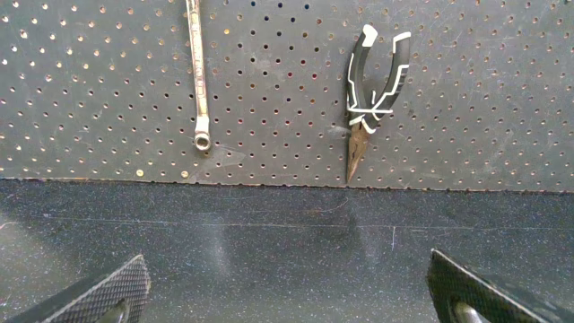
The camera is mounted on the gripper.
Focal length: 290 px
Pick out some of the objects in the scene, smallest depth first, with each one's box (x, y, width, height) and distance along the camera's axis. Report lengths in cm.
1. black needle-nose pliers: [346, 24, 65, 158], 29.2 cm
2. grey metal pegboard: [0, 0, 574, 191], 30.1 cm
3. metal wrench: [187, 0, 24, 151], 32.0 cm

